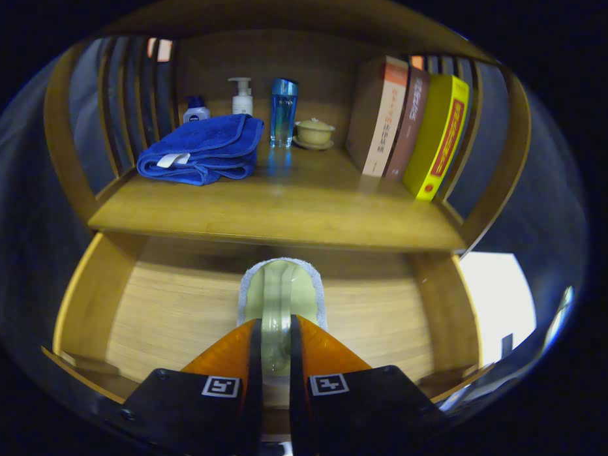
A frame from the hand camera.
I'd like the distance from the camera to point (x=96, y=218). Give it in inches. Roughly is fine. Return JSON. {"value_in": 7}
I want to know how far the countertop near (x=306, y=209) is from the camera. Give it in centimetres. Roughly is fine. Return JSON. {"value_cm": 26}
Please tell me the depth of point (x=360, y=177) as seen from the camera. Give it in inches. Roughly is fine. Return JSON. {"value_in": 14}
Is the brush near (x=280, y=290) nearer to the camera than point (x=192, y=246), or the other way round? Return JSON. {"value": "brush near (x=280, y=290)"}
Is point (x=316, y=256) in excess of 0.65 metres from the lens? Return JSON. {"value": false}
